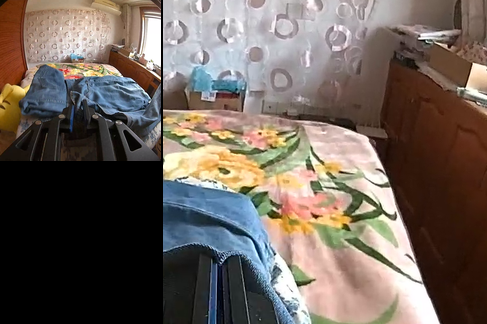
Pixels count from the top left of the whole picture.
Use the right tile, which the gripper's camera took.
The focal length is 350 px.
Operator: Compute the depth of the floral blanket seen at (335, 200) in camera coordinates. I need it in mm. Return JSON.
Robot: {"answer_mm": 937}
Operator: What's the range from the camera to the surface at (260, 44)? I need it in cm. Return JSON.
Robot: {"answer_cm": 193.9}
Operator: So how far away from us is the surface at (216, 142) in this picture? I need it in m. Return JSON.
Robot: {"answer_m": 1.146}
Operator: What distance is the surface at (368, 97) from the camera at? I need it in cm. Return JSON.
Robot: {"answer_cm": 216.4}
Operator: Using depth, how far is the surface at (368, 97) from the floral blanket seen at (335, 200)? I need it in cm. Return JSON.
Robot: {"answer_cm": 134.4}
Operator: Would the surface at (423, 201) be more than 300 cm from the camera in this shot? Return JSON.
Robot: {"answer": false}
